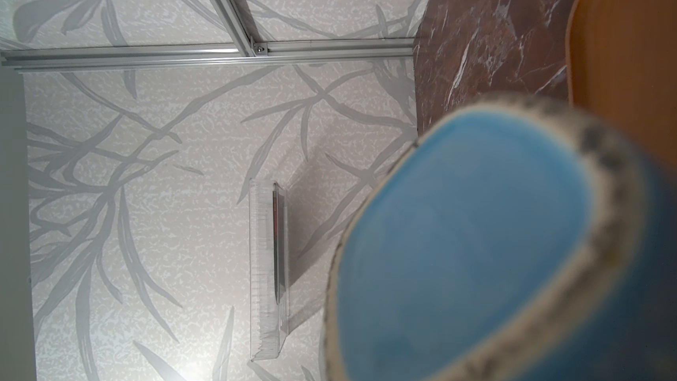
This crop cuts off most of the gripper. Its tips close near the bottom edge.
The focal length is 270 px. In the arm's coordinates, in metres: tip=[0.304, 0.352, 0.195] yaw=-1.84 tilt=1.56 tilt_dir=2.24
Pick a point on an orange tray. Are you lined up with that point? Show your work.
Orange tray: pixel (655, 42)
Where the gripper would land if it went straight down: (353, 379)
Offset right in the image ≈ -0.148 m, ignoring height (the point only appears right of the landing spot because of the viewpoint)
Offset up in the image ≈ -0.028 m, ignoring height (the point only appears above the landing spot because of the viewpoint)
Image right, in the arm's axes = (cos(yaw), sin(yaw)) = (cos(-1.84), sin(-1.84)) = (-0.266, -0.964)
Image up, in the arm's axes = (-sin(yaw), cos(yaw)) = (0.964, -0.266)
Move = offset right * image right + offset up * image up = -0.148 * (-0.266, -0.964) + (-0.028) * (0.964, -0.266) = (0.012, 0.150) m
Goal = tip + move = (0.304, 0.352) + (0.012, 0.150) = (0.316, 0.502) m
Distance to move = sqrt(0.012^2 + 0.150^2) = 0.150 m
Lined up (within 0.02 m)? 0.150 >= 0.02, so no
